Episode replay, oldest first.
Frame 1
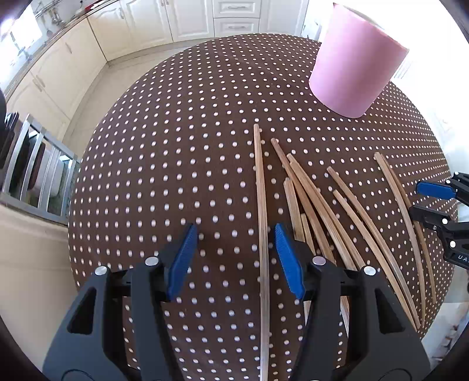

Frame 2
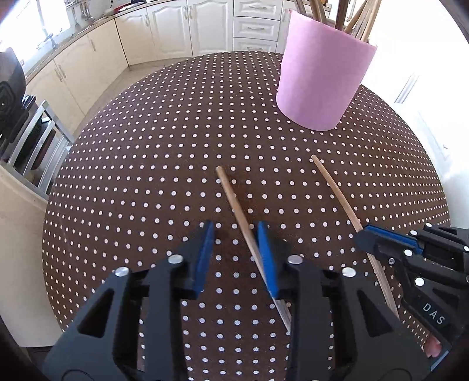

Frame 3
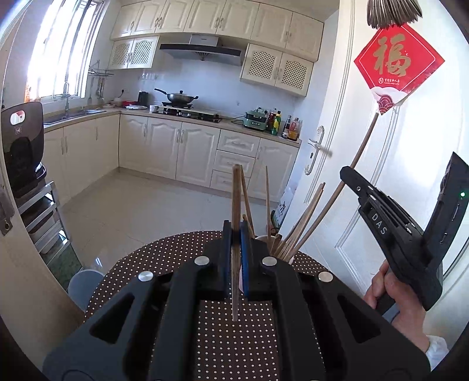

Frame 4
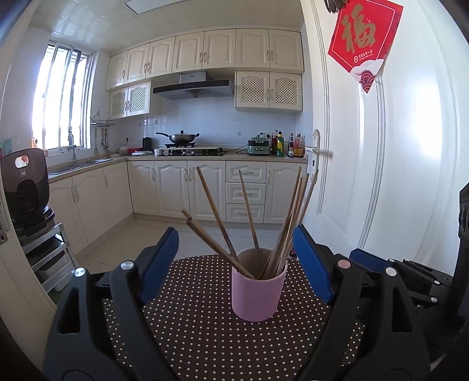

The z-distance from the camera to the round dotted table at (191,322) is 9 inches.
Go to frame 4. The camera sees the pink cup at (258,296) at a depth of 8 inches.
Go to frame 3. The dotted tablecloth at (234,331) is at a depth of 9 inches.
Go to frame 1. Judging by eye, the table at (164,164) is 6 inches from the camera.
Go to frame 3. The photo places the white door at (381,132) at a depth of 16 inches.
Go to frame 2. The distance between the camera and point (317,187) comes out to 5 inches.
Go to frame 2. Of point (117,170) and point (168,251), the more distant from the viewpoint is point (117,170).
